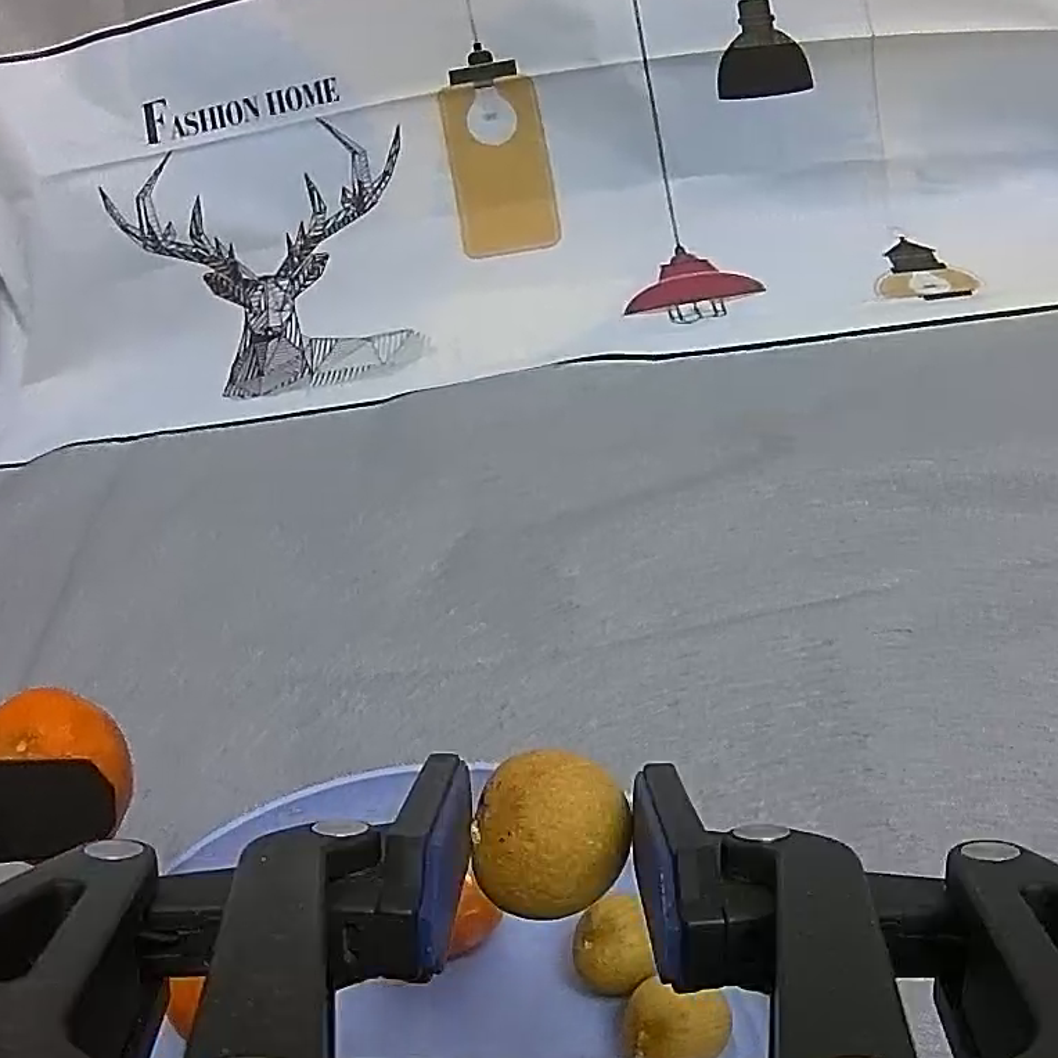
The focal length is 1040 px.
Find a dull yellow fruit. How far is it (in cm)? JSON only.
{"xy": [551, 828], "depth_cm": 13.0}
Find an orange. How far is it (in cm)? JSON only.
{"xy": [45, 723], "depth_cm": 18.9}
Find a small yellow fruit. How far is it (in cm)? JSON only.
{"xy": [668, 1029], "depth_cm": 22.2}
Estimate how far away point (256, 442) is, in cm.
52.5
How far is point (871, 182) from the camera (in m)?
0.59
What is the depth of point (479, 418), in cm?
50.9
